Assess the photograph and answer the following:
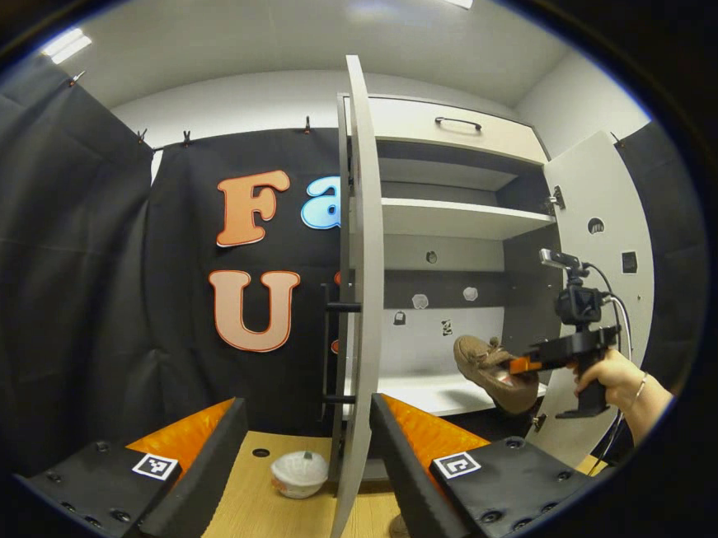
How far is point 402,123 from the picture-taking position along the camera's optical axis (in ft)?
1.67

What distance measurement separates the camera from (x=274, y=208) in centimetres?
87.1

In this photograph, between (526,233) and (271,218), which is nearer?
(526,233)

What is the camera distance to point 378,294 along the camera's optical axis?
20.4cm

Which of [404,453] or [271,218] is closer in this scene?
[404,453]

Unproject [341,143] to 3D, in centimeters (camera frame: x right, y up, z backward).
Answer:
(-2.4, 29.5, -49.1)

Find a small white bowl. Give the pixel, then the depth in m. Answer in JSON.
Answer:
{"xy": [297, 473], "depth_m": 0.403}

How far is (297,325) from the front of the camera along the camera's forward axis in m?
0.81

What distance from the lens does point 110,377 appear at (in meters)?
0.44

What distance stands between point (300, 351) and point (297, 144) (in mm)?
922

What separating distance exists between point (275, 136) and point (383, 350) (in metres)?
1.06

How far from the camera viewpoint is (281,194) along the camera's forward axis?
886 mm

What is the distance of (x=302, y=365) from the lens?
2.608ft

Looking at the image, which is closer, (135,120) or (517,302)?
(517,302)

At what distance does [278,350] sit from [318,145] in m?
0.92

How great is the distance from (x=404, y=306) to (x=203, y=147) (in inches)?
44.55

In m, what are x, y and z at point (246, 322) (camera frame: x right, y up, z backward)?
(-0.364, -0.201, -0.791)

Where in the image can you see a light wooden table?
(275,525)

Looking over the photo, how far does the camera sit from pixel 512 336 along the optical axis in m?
0.68
